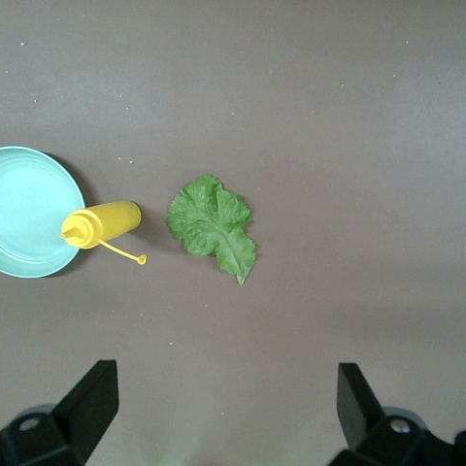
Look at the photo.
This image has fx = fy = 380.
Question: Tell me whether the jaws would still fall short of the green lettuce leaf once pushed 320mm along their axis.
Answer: yep

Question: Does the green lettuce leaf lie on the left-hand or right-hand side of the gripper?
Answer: left

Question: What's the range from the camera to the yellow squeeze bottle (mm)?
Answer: 462

